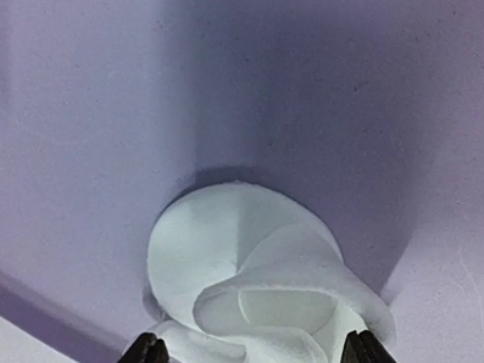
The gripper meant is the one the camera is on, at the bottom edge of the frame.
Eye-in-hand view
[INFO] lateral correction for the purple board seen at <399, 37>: right
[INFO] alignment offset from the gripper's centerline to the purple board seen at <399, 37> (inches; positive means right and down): [1.1, -2.7]
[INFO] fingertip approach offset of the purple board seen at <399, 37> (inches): 1.1
